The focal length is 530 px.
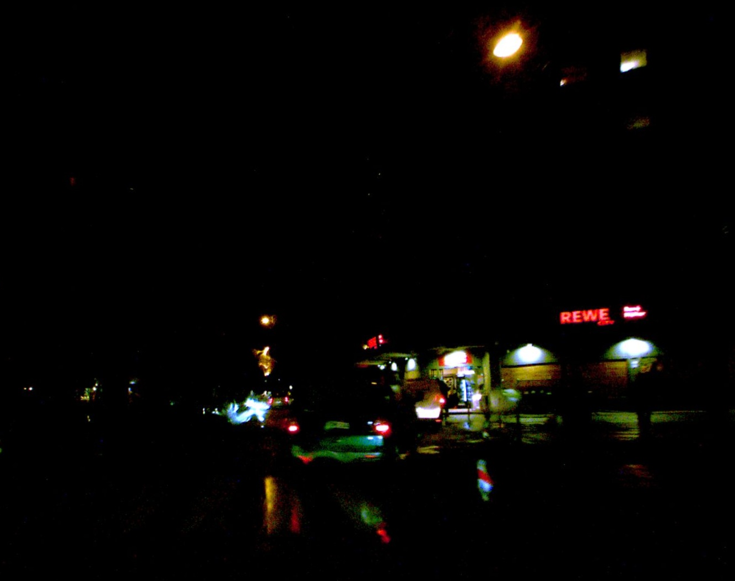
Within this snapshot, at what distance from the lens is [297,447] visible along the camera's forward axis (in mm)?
9181

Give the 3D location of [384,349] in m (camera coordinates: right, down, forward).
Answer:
(0.89, 3.22, 30.74)

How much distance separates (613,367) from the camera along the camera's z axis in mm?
27382

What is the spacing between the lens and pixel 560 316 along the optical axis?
28.4m

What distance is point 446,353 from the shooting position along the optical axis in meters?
30.3

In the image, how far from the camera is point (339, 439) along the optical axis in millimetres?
9107

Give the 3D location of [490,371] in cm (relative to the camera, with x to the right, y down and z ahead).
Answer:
(608, 412, 2857)

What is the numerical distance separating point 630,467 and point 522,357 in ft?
64.3

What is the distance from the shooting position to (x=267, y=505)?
6756 mm

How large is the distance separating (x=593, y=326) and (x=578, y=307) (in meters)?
1.11

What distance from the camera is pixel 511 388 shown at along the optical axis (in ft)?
92.6

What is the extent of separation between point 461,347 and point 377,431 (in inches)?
851

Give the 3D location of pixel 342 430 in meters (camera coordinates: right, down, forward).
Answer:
(-0.41, 2.37, 9.15)

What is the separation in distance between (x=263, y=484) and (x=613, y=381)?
75.6 feet

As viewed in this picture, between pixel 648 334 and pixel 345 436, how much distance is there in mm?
20795

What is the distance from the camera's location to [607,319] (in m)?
27.9

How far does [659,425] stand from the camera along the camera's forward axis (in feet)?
61.0
